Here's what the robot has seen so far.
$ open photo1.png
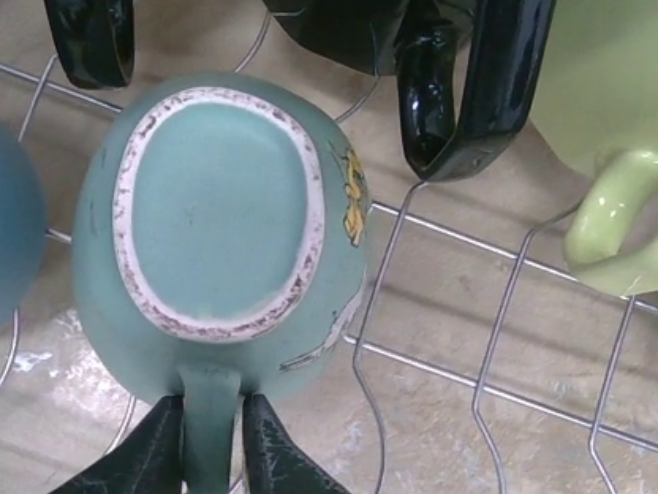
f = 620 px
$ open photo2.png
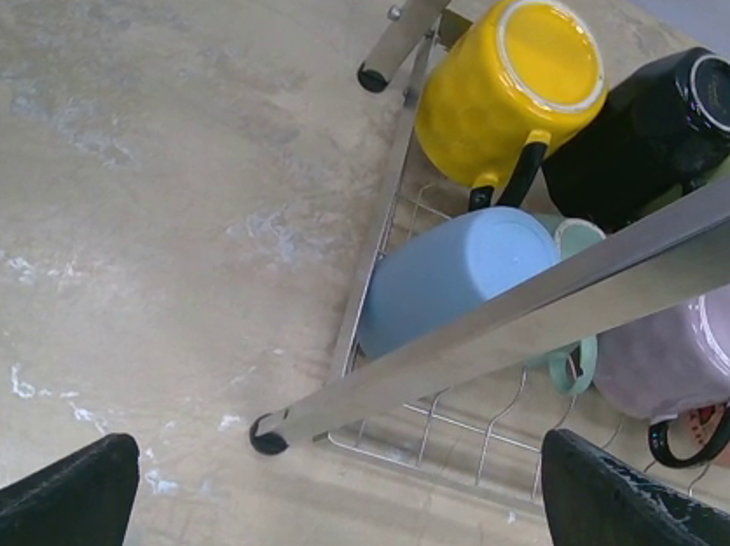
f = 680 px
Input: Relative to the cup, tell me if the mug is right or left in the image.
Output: Left.
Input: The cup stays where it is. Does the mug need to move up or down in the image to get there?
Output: Down.
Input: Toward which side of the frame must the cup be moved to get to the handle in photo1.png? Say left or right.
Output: Left.
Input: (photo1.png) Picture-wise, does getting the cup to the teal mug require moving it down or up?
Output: Down.
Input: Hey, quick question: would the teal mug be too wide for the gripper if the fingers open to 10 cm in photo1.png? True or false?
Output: False.
